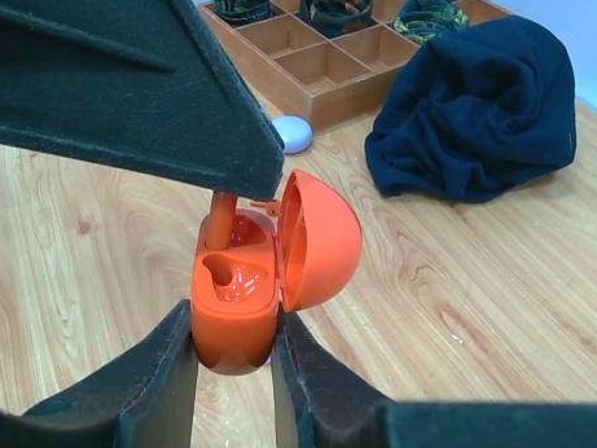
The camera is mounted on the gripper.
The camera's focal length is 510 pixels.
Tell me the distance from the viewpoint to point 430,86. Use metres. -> Looks like 0.52 metres.
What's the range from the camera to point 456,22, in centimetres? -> About 66 centimetres.
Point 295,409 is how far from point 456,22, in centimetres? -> Estimated: 67 centimetres.
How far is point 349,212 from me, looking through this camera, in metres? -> 0.12 metres, roughly.
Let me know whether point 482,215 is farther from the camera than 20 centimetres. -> yes
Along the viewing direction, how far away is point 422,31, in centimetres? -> It's 65 centimetres away.
